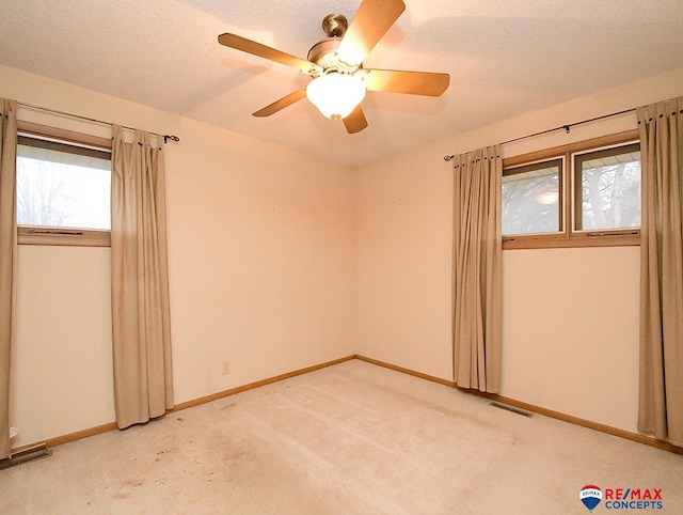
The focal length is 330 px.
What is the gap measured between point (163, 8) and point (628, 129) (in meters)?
3.13

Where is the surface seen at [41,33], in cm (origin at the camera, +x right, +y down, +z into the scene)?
(-170, -127, 184)

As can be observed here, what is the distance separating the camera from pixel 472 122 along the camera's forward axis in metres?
3.04

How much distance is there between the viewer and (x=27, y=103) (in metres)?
2.21

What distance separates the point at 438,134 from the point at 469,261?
1328mm

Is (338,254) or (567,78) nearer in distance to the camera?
(567,78)

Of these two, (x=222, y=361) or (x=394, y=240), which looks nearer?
(x=222, y=361)

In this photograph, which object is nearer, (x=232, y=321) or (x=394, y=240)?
(x=232, y=321)

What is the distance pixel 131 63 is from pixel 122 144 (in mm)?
657

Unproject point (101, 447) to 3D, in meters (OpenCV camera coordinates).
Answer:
(-1.65, 1.31, 2.24)

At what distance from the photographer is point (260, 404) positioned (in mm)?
2936

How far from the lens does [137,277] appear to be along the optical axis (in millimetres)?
2537

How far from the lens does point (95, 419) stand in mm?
2420

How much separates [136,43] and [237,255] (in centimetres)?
184

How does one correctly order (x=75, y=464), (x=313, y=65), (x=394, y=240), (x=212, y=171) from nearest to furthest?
(x=313, y=65)
(x=75, y=464)
(x=212, y=171)
(x=394, y=240)

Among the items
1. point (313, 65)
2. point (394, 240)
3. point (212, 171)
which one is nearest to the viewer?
point (313, 65)

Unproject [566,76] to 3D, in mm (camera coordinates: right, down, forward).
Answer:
(1577, -1270, 2283)

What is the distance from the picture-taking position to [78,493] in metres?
1.80

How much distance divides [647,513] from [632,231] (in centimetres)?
175

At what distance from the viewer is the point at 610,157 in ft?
8.31

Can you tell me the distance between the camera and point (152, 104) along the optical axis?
2670 millimetres

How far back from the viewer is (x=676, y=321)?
212cm

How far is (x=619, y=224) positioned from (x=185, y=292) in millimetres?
3574
